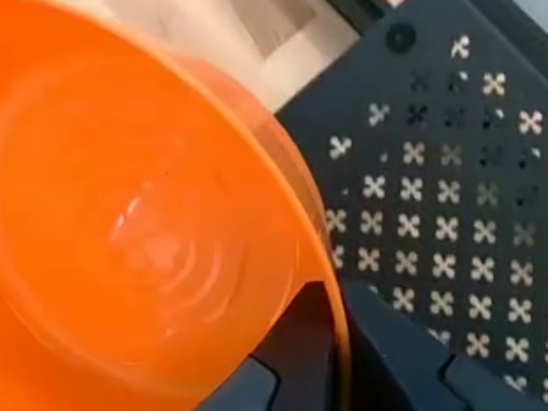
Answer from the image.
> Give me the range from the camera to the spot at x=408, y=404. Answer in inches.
2.5 inches.
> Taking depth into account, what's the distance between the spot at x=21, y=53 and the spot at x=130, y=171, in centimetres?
3.5 centimetres.
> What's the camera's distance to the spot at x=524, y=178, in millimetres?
167 millimetres.
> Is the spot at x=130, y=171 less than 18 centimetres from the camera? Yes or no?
Yes.
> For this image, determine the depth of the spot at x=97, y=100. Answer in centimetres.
13.2 centimetres.
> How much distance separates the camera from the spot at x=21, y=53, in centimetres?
12.2 centimetres.
